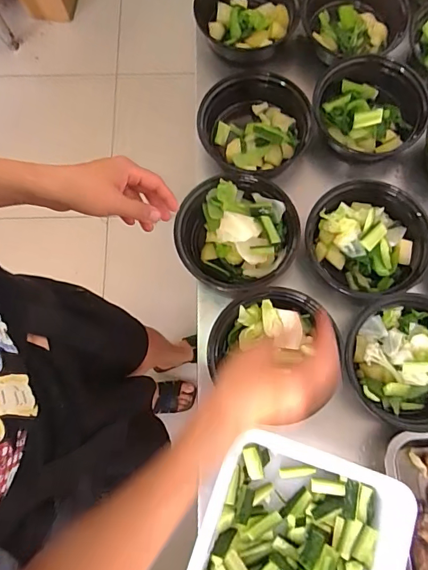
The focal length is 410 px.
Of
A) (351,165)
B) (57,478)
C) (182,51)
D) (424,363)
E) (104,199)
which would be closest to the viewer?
(57,478)

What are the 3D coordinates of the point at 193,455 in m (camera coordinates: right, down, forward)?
(-0.015, 0.139, 0.337)

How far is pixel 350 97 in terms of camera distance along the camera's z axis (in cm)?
60.3

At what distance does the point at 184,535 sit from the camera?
4.182 feet

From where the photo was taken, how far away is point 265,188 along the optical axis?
571mm

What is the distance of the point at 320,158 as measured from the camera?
64.7 cm

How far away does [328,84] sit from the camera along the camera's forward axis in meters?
0.627

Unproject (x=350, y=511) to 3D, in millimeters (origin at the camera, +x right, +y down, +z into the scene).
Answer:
(158, 258, 463)

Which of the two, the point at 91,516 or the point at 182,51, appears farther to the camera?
the point at 182,51

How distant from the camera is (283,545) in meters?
0.486

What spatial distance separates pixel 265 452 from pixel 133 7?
1879mm

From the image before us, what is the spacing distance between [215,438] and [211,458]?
1.5cm

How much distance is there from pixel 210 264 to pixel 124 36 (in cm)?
151.2

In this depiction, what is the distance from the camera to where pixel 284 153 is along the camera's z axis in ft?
2.005

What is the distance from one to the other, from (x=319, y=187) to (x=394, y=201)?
0.153 m

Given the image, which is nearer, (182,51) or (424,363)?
(424,363)

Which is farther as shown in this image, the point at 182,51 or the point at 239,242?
the point at 182,51

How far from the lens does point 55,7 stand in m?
1.683

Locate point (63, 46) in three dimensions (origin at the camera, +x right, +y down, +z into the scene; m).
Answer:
(-0.607, -0.980, 1.689)

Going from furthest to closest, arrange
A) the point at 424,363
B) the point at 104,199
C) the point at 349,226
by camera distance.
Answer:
the point at 349,226 > the point at 424,363 > the point at 104,199

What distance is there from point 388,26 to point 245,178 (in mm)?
366

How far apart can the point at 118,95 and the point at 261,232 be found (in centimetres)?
141.6

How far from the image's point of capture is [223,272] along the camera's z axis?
580mm
